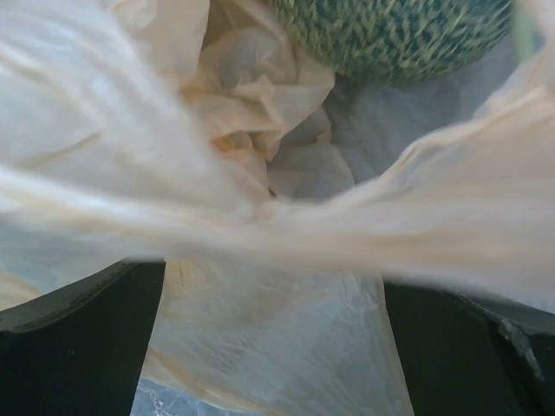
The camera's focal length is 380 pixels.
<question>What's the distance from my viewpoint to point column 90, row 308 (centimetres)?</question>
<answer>~9.0 centimetres</answer>
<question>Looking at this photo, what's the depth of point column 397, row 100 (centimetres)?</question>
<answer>~20.3 centimetres</answer>
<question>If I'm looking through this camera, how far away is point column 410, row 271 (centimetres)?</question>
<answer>~12.1 centimetres</answer>
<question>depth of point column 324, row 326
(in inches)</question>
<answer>~6.6 inches</answer>
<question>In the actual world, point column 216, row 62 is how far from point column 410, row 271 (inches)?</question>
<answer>~5.3 inches</answer>
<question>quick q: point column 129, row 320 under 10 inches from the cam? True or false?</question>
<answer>true</answer>
